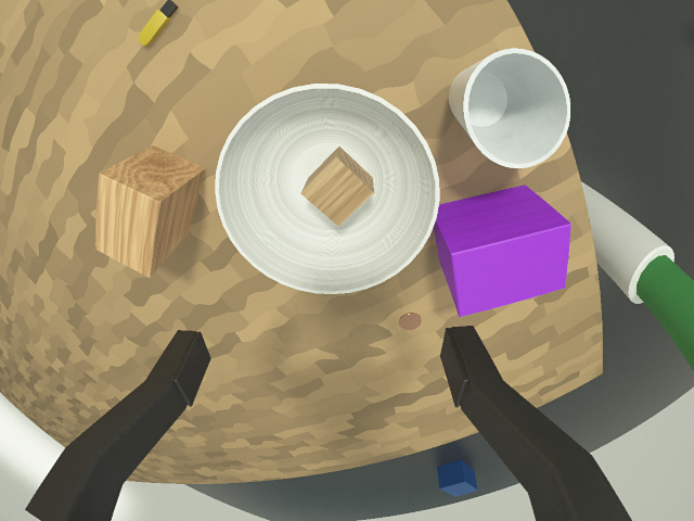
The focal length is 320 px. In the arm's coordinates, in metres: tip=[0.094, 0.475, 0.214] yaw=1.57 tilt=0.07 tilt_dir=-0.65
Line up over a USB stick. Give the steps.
USB stick: at (157, 23)
Going straight down, the gripper lands at: (340, 200)
Offset right in the image ≈ -0.148 m
Offset up in the image ≈ 0.160 m
Image right, in the arm's axes = (cos(yaw), sin(yaw)) = (cos(1.57), sin(1.57)) = (0.001, 1.000)
Image up, in the arm's axes = (-sin(yaw), cos(yaw)) = (-1.000, 0.001)
Move = offset right × image right + offset up × image up = -0.148 × (0.001, 1.000) + 0.160 × (-1.000, 0.001) = (-0.160, -0.148) m
Target = tip + move = (0.094, 0.475) + (-0.160, -0.148) = (-0.066, 0.327) m
Length of the move = √((-0.160)² + (-0.148)²) = 0.218 m
Lined up before moving (within 0.02 m)? 0.218 ≥ 0.02, so no
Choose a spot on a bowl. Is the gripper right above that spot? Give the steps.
Bowl: at (287, 160)
Going straight down, the gripper lands at: (340, 200)
Offset right in the image ≈ -0.045 m
Offset up in the image ≈ 0.023 m
Image right, in the arm's axes = (cos(yaw), sin(yaw)) = (cos(1.57), sin(1.57)) = (0.001, 1.000)
Image up, in the arm's axes = (-sin(yaw), cos(yaw)) = (-1.000, 0.001)
Move = offset right × image right + offset up × image up = -0.045 × (0.001, 1.000) + 0.023 × (-1.000, 0.001) = (-0.023, -0.045) m
Target = tip + move = (0.094, 0.475) + (-0.023, -0.045) = (0.071, 0.430) m
Length of the move = √((-0.023)² + (-0.045)²) = 0.051 m
Lined up (within 0.02 m)? 0.051 ≥ 0.02, so no
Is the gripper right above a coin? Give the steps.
Coin: at (410, 321)
Going straight down, the gripper lands at: (340, 200)
Offset right in the image ≈ 0.068 m
Offset up in the image ≈ -0.156 m
Image right, in the arm's axes = (cos(yaw), sin(yaw)) = (cos(1.57), sin(1.57)) = (0.001, 1.000)
Image up, in the arm's axes = (-sin(yaw), cos(yaw)) = (-1.000, 0.001)
Move = offset right × image right + offset up × image up = 0.068 × (0.001, 1.000) + (-0.156) × (-1.000, 0.001) = (0.156, 0.068) m
Target = tip + move = (0.094, 0.475) + (0.156, 0.068) = (0.250, 0.543) m
Length of the move = √(0.156² + 0.068²) = 0.170 m
Lined up (within 0.02 m)? 0.170 ≥ 0.02, so no
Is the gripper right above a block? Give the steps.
Block: at (338, 187)
Going straight down, the gripper lands at: (340, 200)
Offset right in the image ≈ -0.001 m
Offset up in the image ≈ 0.011 m
Image right, in the arm's axes = (cos(yaw), sin(yaw)) = (cos(1.57), sin(1.57)) = (0.001, 1.000)
Image up, in the arm's axes = (-sin(yaw), cos(yaw)) = (-1.000, 0.001)
Move = offset right × image right + offset up × image up = -0.001 × (0.001, 1.000) + 0.011 × (-1.000, 0.001) = (-0.011, -0.001) m
Target = tip + move = (0.094, 0.475) + (-0.011, -0.001) = (0.083, 0.474) m
Length of the move = √((-0.011)² + (-0.001)²) = 0.011 m
Lined up (within 0.02 m)? 0.011 < 0.02, so yes
